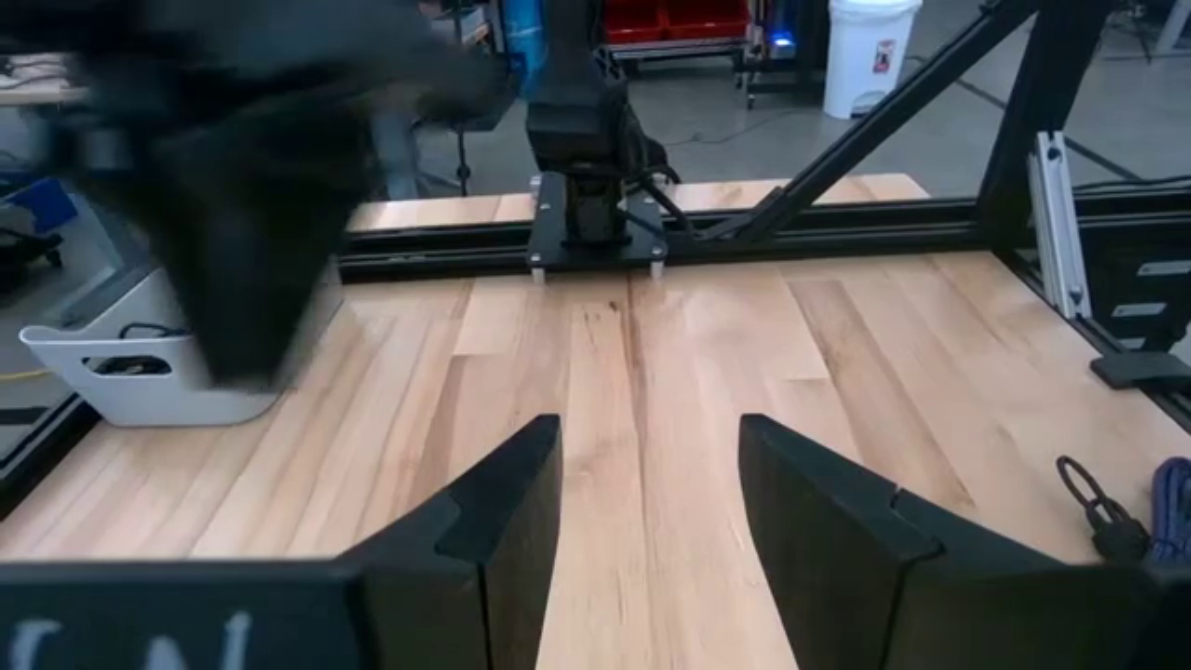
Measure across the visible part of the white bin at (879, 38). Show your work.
Actual size ≈ 39.1 cm
Edges: (829, 56), (903, 61)
Size in the image = √((903 − 829)² + (61 − 56)²) = 74 px
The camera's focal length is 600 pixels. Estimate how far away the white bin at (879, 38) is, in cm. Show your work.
Distance = focal length × actual size ÷ size in the image = 600 × 39.1 ÷ 74 = 317.0 cm
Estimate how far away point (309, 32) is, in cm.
12.7
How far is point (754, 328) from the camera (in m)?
0.472
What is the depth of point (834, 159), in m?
0.495
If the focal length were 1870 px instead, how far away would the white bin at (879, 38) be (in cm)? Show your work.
Distance = focal length × actual size ÷ size in the image = 1870 × 39.1 ÷ 74 = 988.1 cm
